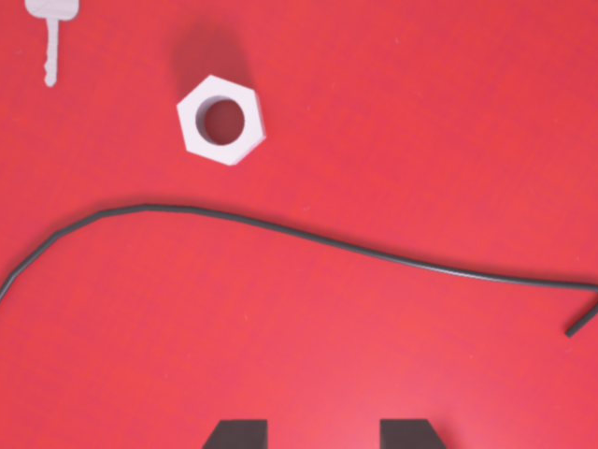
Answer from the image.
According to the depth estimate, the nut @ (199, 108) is 25.3 cm from the camera.
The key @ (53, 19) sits 26.3 cm from the camera.
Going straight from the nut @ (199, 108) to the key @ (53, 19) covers 9.0 cm.
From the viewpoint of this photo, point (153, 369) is 29.1 cm away.
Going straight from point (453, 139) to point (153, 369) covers 21.1 cm.
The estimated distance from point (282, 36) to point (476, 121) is 11.2 cm.
